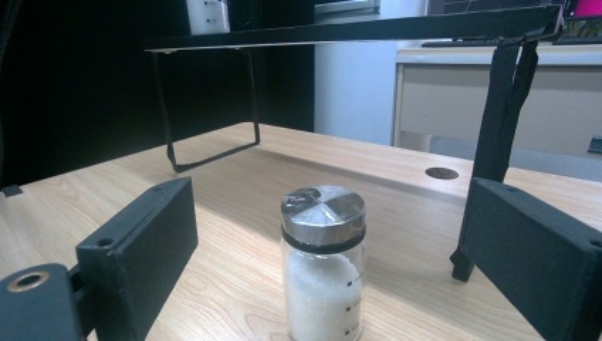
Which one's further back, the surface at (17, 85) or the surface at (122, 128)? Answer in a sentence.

Depth comparison of the surface at (17, 85) and the surface at (122, 128): the farther is the surface at (122, 128).

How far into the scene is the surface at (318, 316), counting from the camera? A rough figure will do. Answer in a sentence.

In camera coordinates, the surface at (318, 316) has a depth of 0.24 m.

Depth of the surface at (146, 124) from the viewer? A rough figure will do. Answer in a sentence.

Measured from the camera, the surface at (146, 124) is 1.07 m away.

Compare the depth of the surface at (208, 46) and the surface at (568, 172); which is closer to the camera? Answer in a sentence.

Of the surface at (208, 46) and the surface at (568, 172), nearest the camera position is the surface at (208, 46).

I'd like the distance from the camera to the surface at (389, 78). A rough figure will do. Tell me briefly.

The surface at (389, 78) sits 1.71 m from the camera.

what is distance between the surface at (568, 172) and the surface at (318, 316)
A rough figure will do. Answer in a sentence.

The direct distance between the surface at (568, 172) and the surface at (318, 316) works out to 2.07 m.

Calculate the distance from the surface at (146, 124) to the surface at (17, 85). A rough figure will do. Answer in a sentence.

A straight line from the surface at (146, 124) to the surface at (17, 85) would be 0.35 m long.

